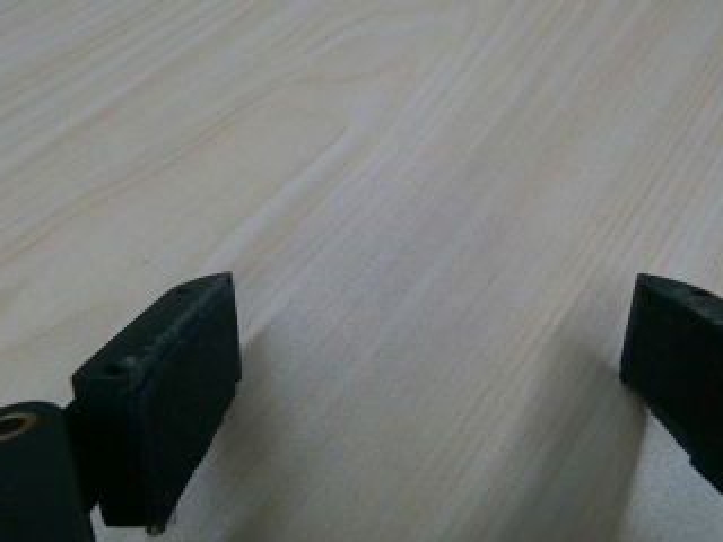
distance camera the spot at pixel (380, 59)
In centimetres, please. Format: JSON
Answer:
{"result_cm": 14.9}
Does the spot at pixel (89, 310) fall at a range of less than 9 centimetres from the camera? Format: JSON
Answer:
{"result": false}
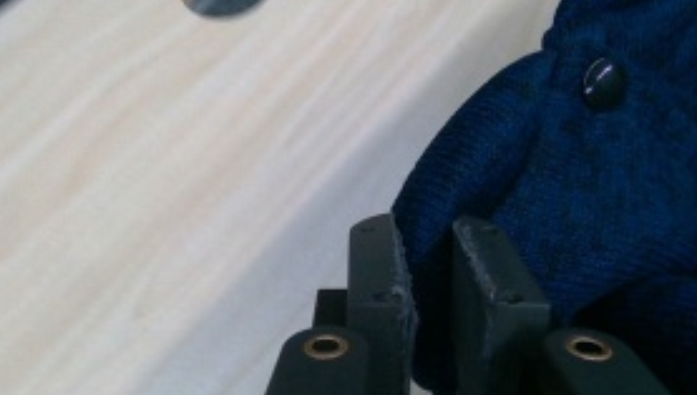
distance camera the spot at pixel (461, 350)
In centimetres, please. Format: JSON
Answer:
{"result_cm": 8.6}
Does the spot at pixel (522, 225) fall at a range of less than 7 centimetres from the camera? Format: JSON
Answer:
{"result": false}
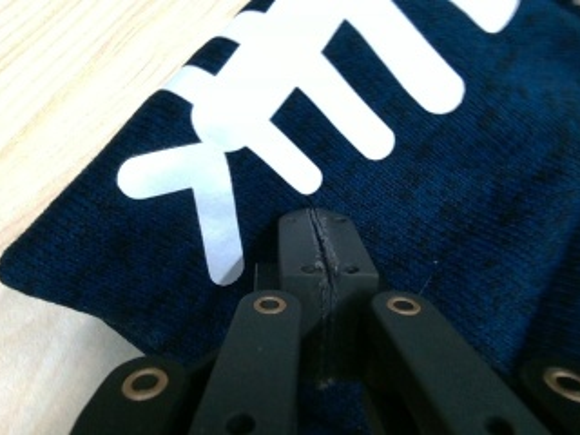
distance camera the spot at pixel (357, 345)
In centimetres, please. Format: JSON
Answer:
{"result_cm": 8.3}
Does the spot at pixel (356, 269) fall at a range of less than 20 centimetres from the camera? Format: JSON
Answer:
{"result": true}
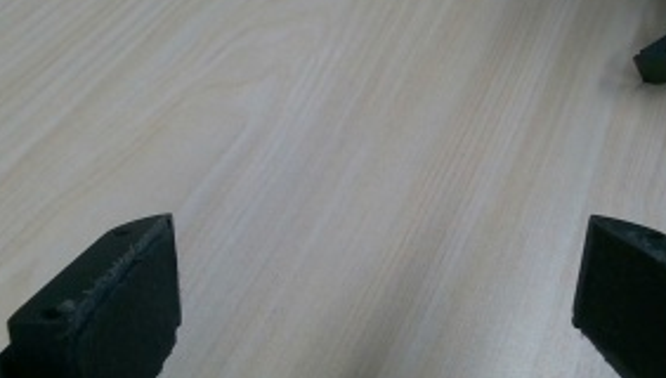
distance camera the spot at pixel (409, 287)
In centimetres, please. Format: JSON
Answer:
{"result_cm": 16.5}
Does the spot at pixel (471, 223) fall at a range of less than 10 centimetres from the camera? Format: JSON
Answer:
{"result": false}
